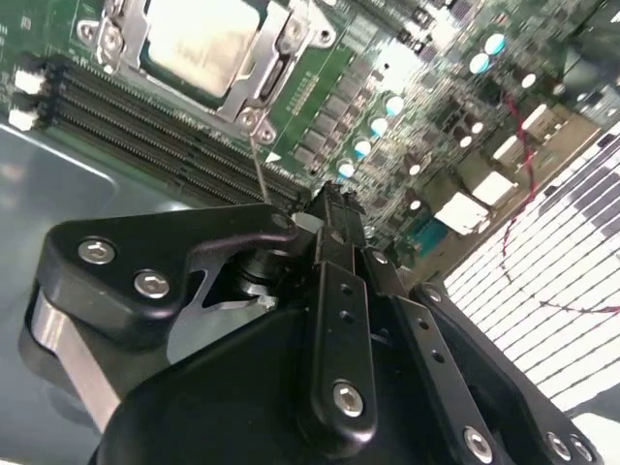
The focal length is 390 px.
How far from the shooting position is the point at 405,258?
9.01 inches

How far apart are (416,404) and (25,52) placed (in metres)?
0.221

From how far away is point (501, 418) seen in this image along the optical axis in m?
0.088

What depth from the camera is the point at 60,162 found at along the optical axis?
200 millimetres

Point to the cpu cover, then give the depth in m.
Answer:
[256,83], 0.181 m

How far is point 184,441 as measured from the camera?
52 mm

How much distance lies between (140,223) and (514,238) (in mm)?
162

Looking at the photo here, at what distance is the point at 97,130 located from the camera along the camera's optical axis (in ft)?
0.654

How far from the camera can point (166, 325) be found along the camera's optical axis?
68 mm

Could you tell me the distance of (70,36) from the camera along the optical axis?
176 millimetres

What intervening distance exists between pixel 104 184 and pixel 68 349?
159 millimetres

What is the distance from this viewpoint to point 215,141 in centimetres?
20.3

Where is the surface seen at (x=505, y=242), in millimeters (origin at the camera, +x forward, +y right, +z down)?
(181, 93, 6)

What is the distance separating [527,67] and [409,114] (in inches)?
2.27

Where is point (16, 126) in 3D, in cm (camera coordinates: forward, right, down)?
(18.3, -14.0, -5.0)

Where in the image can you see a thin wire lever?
(261,181)

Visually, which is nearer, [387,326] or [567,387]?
[387,326]

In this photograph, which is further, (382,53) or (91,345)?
(382,53)

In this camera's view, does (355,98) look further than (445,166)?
No
